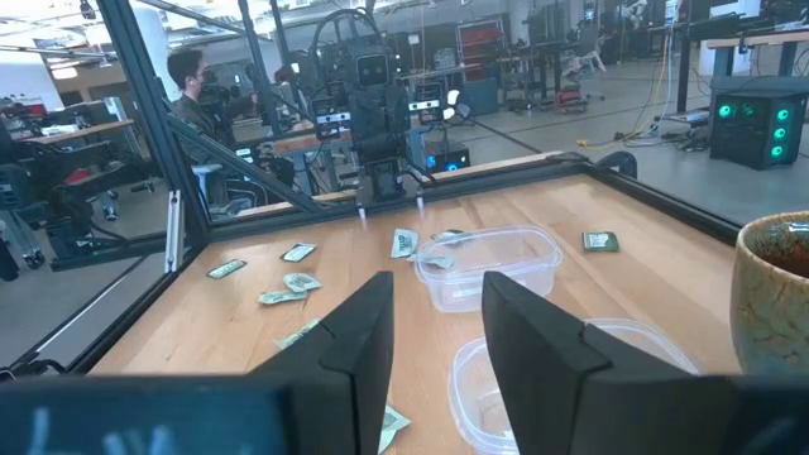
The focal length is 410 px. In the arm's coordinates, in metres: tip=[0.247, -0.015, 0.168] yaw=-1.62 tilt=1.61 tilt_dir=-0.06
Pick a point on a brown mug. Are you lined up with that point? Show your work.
Brown mug: pixel (771, 272)
Spot straight below the gripper: below the image
Error right in the image: about 0.170 m
Error up in the image: about 0.097 m
Image right, in the arm's axes = (cos(yaw), sin(yaw)) = (cos(-1.62), sin(-1.62)) = (-0.049, -0.999)
Image up, in the arm's axes = (-sin(yaw), cos(yaw)) = (0.999, -0.049)
Move = error right * image right + error up * image up = 0.170 * (-0.049, -0.999) + 0.097 * (0.999, -0.049) = (0.089, -0.175) m
Target = tip + move = (0.247, -0.015) + (0.089, -0.175) = (0.336, -0.190) m
Length of the move = sqrt(0.089^2 + (-0.175)^2) = 0.196 m
Lined up (within 0.02 m)? 0.196 >= 0.02, so no
